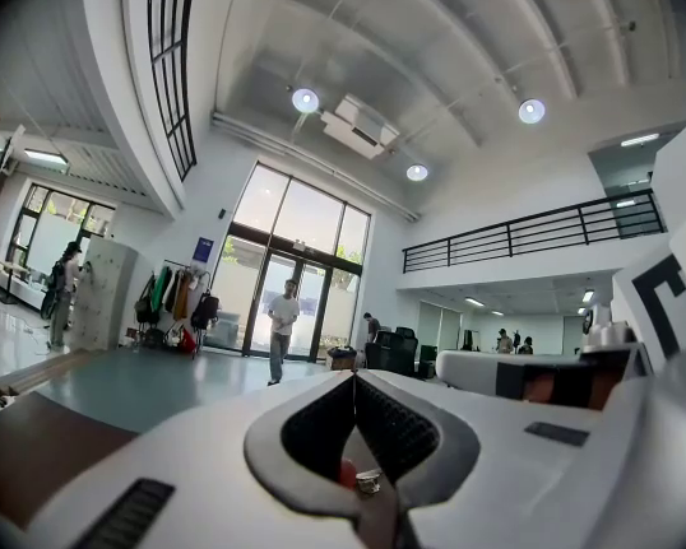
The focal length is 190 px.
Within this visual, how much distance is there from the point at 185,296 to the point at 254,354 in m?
1.882

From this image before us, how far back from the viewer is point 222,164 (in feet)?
11.466

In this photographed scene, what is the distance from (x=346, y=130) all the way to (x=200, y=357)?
5392mm

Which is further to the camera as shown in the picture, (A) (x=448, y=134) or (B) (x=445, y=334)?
(B) (x=445, y=334)

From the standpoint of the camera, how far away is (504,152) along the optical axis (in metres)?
3.413

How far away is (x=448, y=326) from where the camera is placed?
681.3cm

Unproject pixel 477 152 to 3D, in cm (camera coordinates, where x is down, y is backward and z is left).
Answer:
(-343.9, -411.8, -368.1)

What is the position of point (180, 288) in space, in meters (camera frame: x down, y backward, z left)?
(0.222, -2.680, 2.696)

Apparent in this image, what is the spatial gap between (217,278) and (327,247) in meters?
2.653

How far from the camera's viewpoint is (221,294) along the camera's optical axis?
3.607m

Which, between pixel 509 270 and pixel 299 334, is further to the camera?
pixel 299 334

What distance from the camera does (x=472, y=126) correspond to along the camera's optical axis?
141.14 inches

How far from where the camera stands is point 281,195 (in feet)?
14.526

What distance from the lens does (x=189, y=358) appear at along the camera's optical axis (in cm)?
264.0

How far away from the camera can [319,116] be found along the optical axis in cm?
388.4

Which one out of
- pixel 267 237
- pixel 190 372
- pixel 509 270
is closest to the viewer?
pixel 190 372

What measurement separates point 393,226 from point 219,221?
4741mm

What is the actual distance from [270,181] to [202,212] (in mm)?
1797

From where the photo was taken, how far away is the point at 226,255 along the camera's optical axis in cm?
371.3

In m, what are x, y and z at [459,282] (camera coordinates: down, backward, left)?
(0.169, -3.933, -2.642)

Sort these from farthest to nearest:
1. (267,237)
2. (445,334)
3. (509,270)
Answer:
1. (445,334)
2. (267,237)
3. (509,270)

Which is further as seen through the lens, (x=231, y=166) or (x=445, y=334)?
(x=445, y=334)

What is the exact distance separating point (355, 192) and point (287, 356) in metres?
4.577
